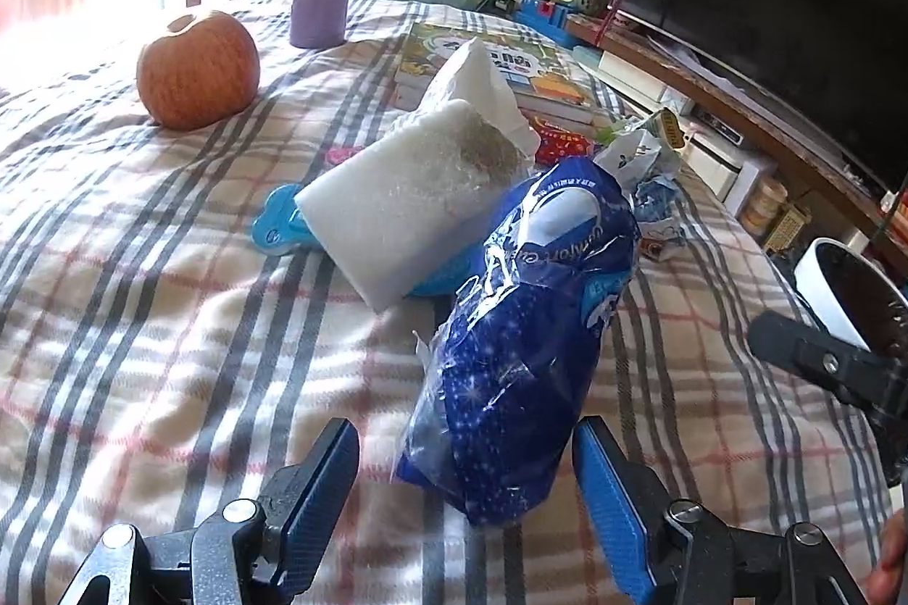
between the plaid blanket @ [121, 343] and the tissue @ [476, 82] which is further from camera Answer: tissue
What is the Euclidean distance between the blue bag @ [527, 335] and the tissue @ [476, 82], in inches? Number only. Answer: 5.5
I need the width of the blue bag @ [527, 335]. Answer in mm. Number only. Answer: 44
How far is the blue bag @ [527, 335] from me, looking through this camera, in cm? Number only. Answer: 11.5
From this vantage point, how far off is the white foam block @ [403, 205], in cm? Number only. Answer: 14.9
